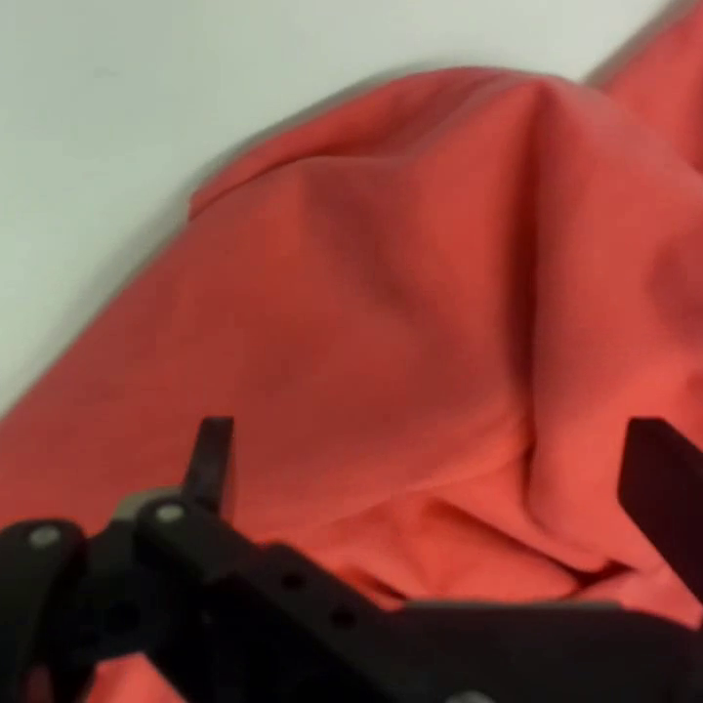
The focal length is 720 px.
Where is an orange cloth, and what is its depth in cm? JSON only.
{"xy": [465, 276], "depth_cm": 19.3}
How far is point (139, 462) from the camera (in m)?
0.202
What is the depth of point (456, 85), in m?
0.199
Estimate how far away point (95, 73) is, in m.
0.200
